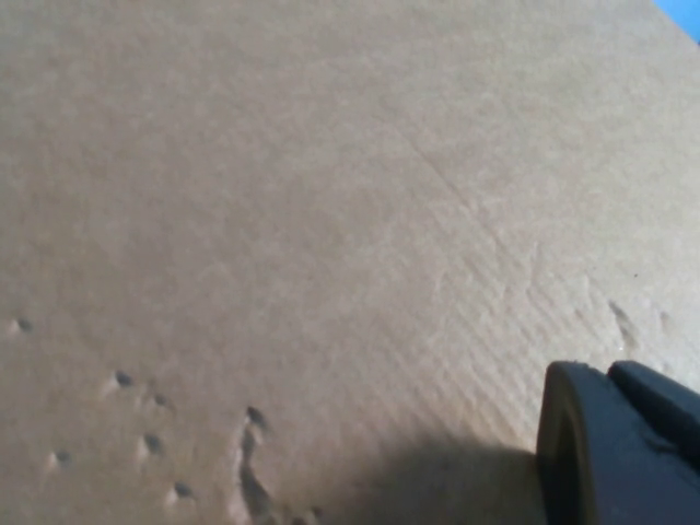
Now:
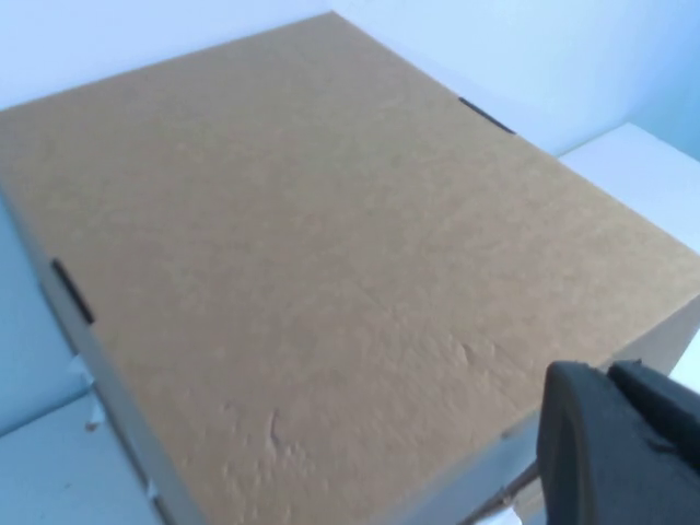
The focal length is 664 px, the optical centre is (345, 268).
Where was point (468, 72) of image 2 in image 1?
out of view
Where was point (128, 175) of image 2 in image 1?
out of view
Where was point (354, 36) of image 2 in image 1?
out of view
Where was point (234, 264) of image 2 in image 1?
[154, 24]
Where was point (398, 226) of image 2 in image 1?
[473, 44]
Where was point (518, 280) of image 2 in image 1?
[680, 187]
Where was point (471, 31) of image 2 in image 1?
out of view
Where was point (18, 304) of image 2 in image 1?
out of view
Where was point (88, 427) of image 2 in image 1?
out of view
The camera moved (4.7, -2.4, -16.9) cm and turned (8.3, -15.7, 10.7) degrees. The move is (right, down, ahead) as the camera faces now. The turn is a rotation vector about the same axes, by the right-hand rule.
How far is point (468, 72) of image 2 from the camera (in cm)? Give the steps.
In image 1: out of view, so can't triangulate
Depth by eye ≈ 68.0 cm
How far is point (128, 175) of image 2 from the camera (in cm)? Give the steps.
In image 1: out of view, so can't triangulate
Depth by eye ≈ 37.8 cm
